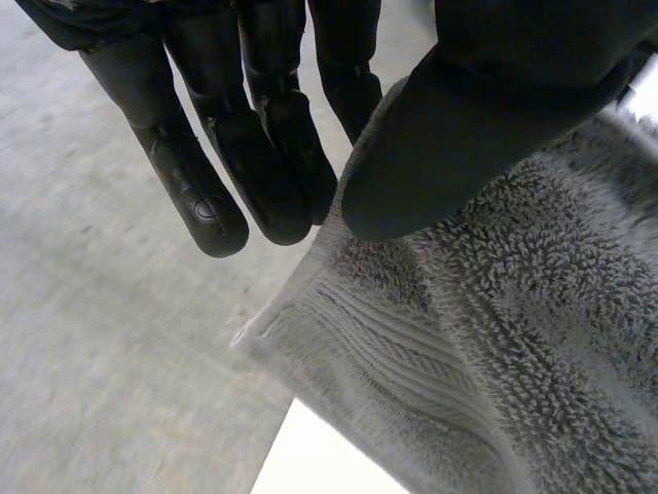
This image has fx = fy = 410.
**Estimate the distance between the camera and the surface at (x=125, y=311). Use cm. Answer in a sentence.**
In camera coordinates, the surface at (x=125, y=311) has a depth of 60.4 centimetres.

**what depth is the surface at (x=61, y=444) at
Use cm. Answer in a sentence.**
The surface at (x=61, y=444) is at a depth of 52.2 centimetres.

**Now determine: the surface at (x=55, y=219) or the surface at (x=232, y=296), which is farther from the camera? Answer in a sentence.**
Of the surface at (x=55, y=219) and the surface at (x=232, y=296), the more remote from the camera is the surface at (x=232, y=296).

